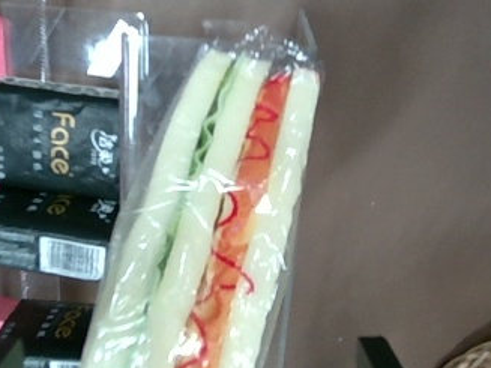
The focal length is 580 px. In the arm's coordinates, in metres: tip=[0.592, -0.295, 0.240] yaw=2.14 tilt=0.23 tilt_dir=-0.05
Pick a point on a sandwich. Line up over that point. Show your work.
Sandwich: pixel (209, 280)
Spot straight below the gripper: (216, 275)
Offset right in the picture ≈ -0.003 m
Offset up in the picture ≈ -0.001 m
Picture right, in the arm's axes = (cos(yaw), sin(yaw)) = (cos(2.14), sin(2.14)) = (-0.539, 0.842)
Picture up, in the arm's axes = (-sin(yaw), cos(yaw)) = (-0.842, -0.539)
Move = offset right × picture right + offset up × picture up = -0.003 × (-0.539, 0.842) + (-0.001) × (-0.842, -0.539) = (0.002, -0.002) m
New position = tip + move = (0.592, -0.295) + (0.002, -0.002) = (0.594, -0.297) m
Distance to move = √(0.002² + (-0.002)²) = 0.003 m
Lined up already (within 0.02 m)? 0.003 < 0.02, so yes
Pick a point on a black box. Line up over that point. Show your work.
Black box: pixel (54, 135)
Spot straight below the gripper: (216, 275)
Offset right in the picture ≈ -0.094 m
Offset up in the picture ≈ 0.018 m
Picture right, in the arm's axes = (cos(yaw), sin(yaw)) = (cos(2.14), sin(2.14)) = (-0.539, 0.842)
Picture up, in the arm's axes = (-sin(yaw), cos(yaw)) = (-0.842, -0.539)
Move = offset right × picture right + offset up × picture up = -0.094 × (-0.539, 0.842) + 0.018 × (-0.842, -0.539) = (0.036, -0.089) m
New position = tip + move = (0.592, -0.295) + (0.036, -0.089) = (0.628, -0.384) m
Distance to move = √(0.036² + (-0.089)²) = 0.096 m
Lined up already (within 0.02 m)? 0.096 ≥ 0.02, so no
